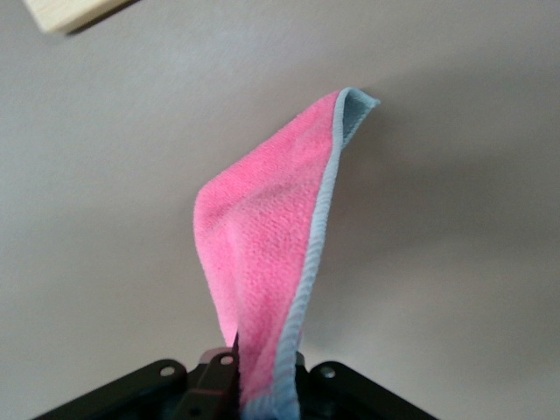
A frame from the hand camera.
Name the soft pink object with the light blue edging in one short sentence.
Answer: It is a small pink cloth with a light blue border.
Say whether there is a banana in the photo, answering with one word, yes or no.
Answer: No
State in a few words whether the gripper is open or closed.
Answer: Closed on the cloth
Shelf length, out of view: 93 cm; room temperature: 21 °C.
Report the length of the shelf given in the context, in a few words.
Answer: 93 cm
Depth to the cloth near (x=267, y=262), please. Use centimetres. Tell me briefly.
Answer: The camera depth at the cloth near (x=267, y=262) is 13.4 cm.
